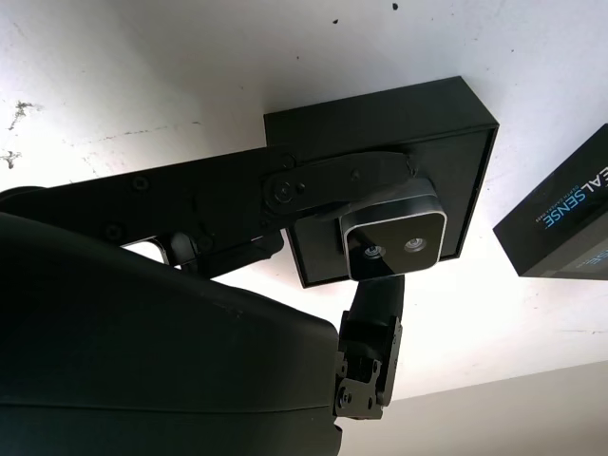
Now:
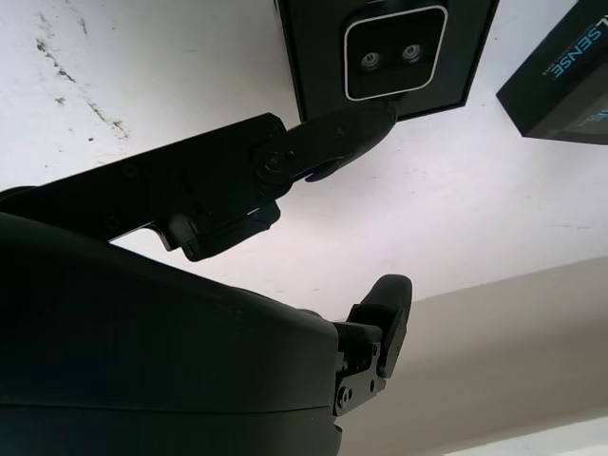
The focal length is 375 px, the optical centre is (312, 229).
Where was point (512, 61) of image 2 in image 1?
[506, 205]
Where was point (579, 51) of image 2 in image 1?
[568, 208]
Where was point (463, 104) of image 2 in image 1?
[457, 256]
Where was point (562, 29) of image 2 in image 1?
[551, 184]
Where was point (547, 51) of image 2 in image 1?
[539, 201]
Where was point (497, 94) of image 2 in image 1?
[494, 229]
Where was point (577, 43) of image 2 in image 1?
[565, 200]
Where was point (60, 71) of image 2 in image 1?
hidden
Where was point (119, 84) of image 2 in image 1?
hidden
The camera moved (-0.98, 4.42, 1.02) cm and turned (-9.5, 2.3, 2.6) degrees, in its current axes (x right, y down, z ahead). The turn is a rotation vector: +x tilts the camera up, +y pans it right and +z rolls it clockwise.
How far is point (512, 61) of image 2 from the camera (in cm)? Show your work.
Match in image 1: (506, 205)
Lens distortion: small
Corrected for the turn = (506, 205) rotated by (9.5, -2.3, -2.6) degrees = (489, 134)
Parallax in y = 134 - 61 = 73 px
Pixels from centre = 134 - 229 = -95 px
Depth = (focal length * move down - pixels from centre * move ahead) / parallax = (375 * 4.42 - (-95) * 1.02) / 73 = (1657.5 - (-96.9)) / 73 = 1754.4 / 73 = 24.0 cm
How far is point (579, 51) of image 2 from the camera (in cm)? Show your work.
Match in image 1: (568, 208)
Lens distortion: small
Corrected for the turn = (568, 208) rotated by (9.5, -2.3, -2.6) degrees = (550, 134)
Parallax in y = 134 - 51 = 83 px
Pixels from centre = 134 - 229 = -95 px
Depth = (focal length * move down - pixels from centre * move ahead) / parallax = (375 * 4.42 - (-95) * 1.02) / 83 = (1657.5 - (-96.9)) / 83 = 1754.4 / 83 = 21.1 cm
